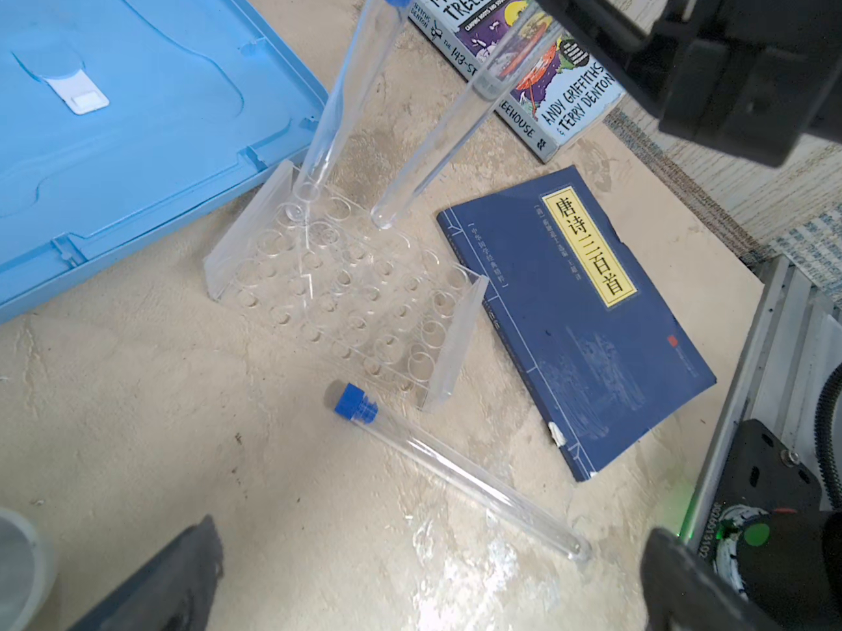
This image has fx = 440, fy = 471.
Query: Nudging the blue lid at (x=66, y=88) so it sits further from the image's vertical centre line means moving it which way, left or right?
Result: left
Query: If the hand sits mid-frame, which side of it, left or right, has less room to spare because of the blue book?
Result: right
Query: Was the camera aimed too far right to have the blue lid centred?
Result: yes
